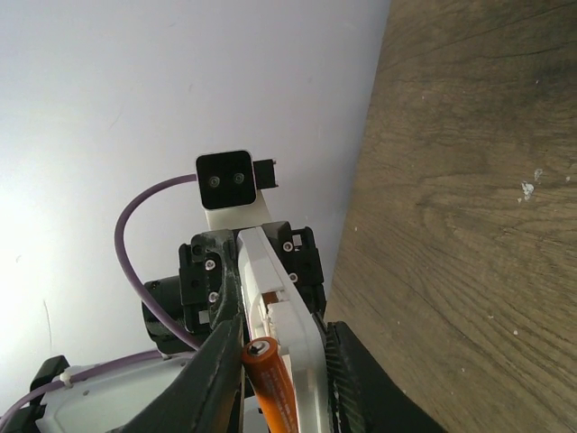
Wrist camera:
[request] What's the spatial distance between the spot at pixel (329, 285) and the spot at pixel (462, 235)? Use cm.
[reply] The distance is about 42.0 centimetres.
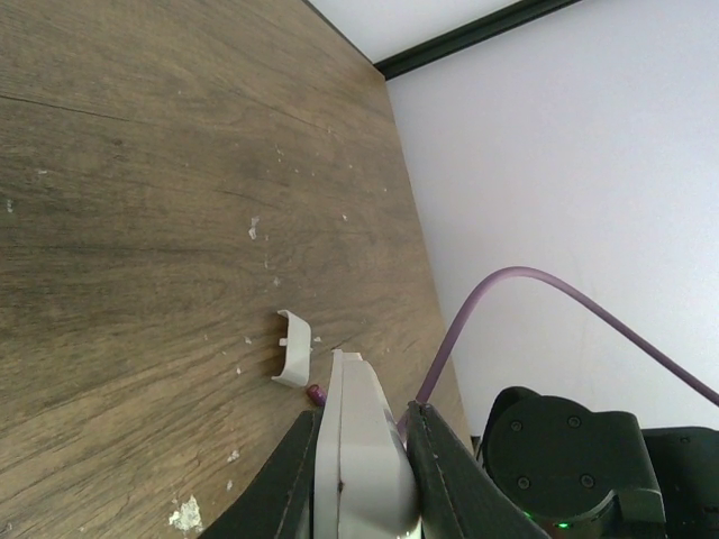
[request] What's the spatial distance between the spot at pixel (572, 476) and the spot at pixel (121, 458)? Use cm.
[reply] The distance is about 20.7 centimetres.
